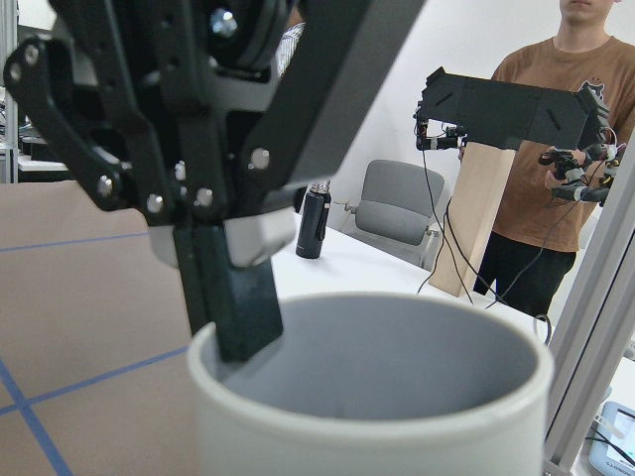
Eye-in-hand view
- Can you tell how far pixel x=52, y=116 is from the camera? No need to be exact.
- It's 5 inches away.
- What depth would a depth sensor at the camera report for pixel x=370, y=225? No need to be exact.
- Its depth is about 101 inches.
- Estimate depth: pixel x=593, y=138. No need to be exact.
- The depth is 39 inches.
